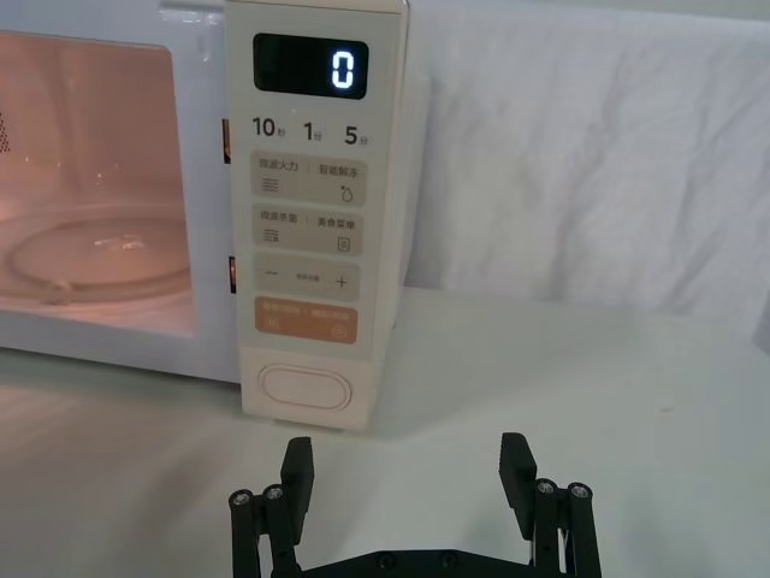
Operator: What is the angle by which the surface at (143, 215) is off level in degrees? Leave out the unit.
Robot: 4
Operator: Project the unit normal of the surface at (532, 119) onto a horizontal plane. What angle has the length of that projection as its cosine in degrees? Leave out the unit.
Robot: 2
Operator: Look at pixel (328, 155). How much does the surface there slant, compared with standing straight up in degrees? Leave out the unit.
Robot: 1
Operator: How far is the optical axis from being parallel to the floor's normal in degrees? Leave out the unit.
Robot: 65
